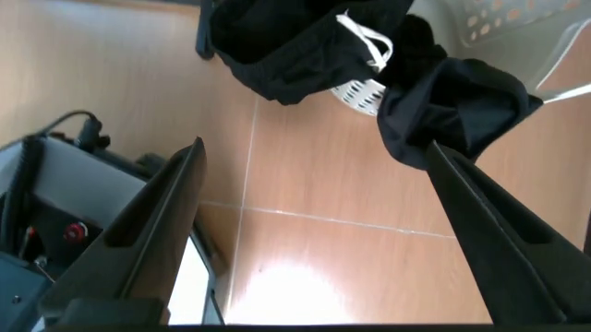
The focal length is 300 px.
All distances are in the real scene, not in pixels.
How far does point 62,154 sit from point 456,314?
2.894 feet

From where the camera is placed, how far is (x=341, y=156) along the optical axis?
2.337 ft

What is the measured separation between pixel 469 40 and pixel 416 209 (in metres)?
0.388

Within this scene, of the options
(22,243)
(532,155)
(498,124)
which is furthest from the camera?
(532,155)

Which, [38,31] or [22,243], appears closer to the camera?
[22,243]

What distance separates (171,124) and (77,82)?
258 mm

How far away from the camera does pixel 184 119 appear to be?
0.723 metres

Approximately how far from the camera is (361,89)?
463 mm

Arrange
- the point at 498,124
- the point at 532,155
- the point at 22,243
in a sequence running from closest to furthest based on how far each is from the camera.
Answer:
1. the point at 498,124
2. the point at 22,243
3. the point at 532,155

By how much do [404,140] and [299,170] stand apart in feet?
1.091

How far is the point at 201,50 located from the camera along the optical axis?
690 mm

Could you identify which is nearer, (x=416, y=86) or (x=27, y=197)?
(x=416, y=86)

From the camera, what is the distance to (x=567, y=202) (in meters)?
0.709

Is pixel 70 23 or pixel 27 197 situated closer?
pixel 27 197

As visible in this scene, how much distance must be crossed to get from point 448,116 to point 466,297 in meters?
0.553

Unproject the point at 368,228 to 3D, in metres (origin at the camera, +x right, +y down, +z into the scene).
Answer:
(0.177, 0.150, 0.715)

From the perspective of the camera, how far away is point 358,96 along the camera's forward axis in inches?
20.19

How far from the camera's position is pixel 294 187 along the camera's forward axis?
71.7 cm

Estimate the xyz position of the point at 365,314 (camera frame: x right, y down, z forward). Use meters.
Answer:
(0.170, 0.358, 0.719)

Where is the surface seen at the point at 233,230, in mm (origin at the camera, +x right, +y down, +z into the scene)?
(-147, 157, 723)

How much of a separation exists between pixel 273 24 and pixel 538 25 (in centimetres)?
42.6

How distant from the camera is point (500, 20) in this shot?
555 mm

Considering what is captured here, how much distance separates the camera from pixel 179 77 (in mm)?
719
